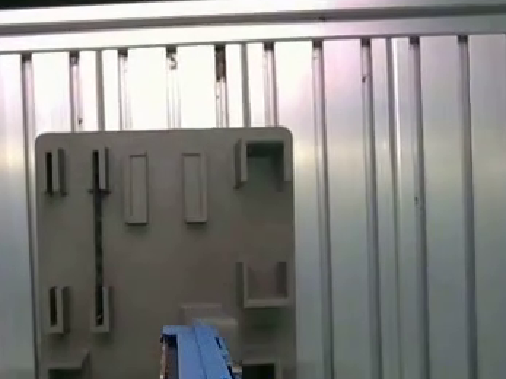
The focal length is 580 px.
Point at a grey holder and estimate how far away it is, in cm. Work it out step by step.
Position in the image: (166, 228)
Edge pixels: (40, 267), (294, 262)
Size in the image = √((294 − 40)² + (267 − 262)²) = 254 px
True size ≈ 20.5 cm
Depth = focal length × true size / size in the image = 580 × 20.5 / 254 = 46.8 cm
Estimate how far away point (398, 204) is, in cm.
47.3
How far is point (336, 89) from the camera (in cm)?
47.2
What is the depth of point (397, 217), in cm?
47.4
